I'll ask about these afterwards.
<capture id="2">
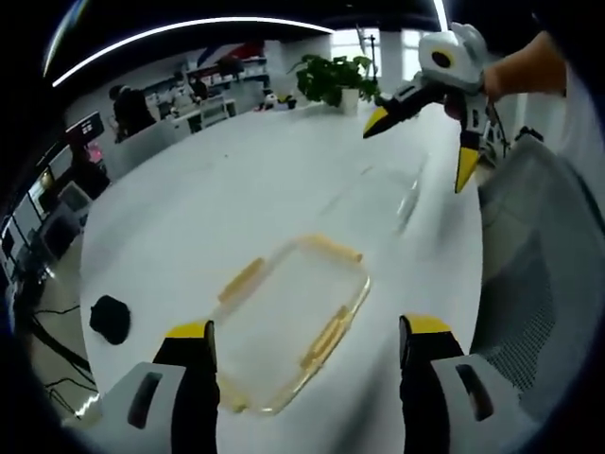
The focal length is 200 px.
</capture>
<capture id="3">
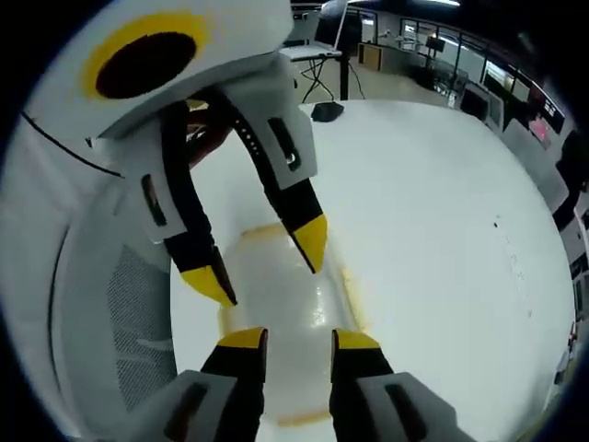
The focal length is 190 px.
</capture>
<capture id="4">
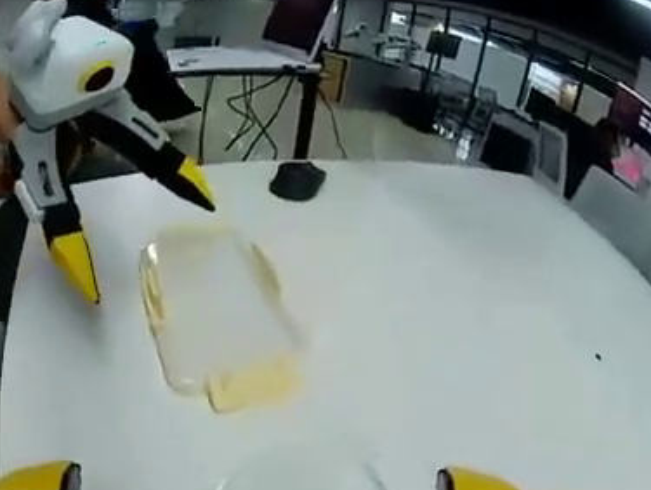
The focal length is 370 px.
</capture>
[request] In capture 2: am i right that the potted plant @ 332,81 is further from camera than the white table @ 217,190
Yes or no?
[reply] yes
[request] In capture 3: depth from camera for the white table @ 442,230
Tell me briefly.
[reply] 9.4 in.
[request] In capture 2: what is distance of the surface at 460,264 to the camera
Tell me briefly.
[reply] 7.5 in, roughly.
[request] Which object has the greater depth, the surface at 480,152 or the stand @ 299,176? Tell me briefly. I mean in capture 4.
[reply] The farther one is the surface at 480,152.
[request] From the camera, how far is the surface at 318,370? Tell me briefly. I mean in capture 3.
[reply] Looks like 6.9 in.
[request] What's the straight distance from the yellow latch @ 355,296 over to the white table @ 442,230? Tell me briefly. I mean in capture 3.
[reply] My estimate is 7.0 in.
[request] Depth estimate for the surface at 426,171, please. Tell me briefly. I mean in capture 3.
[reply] Roughly 11.8 in from the viewpoint.
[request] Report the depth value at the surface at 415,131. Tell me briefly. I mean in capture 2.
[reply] Roughly 21.8 in.
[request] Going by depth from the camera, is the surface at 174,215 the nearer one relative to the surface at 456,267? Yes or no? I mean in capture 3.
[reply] yes
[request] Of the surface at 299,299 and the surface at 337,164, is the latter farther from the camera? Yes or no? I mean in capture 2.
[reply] yes
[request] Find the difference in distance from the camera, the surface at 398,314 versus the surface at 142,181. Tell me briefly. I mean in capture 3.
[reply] By about 4.9 in.
